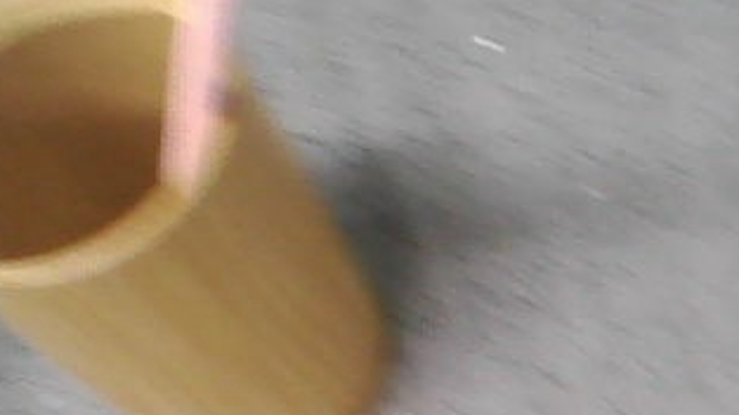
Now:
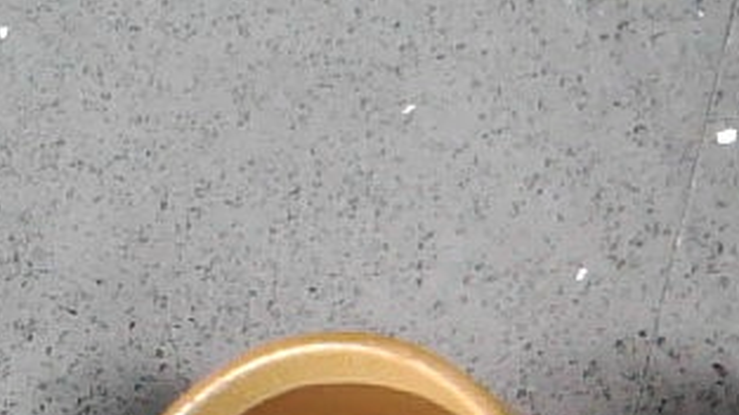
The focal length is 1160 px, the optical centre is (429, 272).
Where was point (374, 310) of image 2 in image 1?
hidden
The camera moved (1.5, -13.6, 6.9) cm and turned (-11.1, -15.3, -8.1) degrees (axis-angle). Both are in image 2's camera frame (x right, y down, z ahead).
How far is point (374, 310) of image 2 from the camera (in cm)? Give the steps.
Same point in image 1: hidden, so can't triangulate
Depth ≈ 34.8 cm
